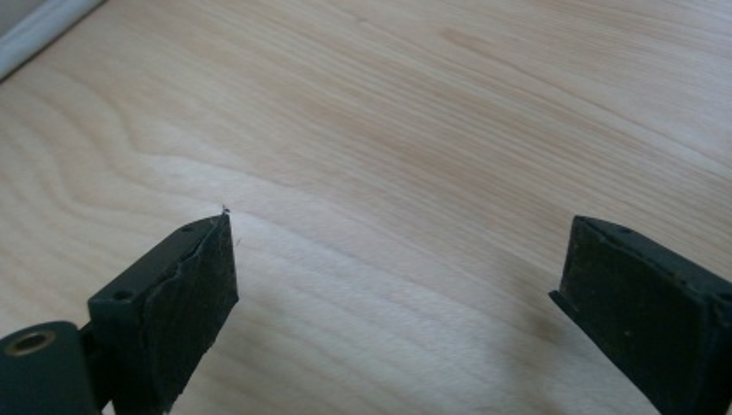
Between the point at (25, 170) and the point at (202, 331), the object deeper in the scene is the point at (25, 170).
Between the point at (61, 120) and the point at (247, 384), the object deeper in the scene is the point at (61, 120).
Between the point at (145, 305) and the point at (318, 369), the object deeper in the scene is the point at (318, 369).
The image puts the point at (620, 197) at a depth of 12.2 cm.
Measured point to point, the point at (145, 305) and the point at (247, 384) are 5.3 cm apart.
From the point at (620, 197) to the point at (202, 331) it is 12.8 cm.
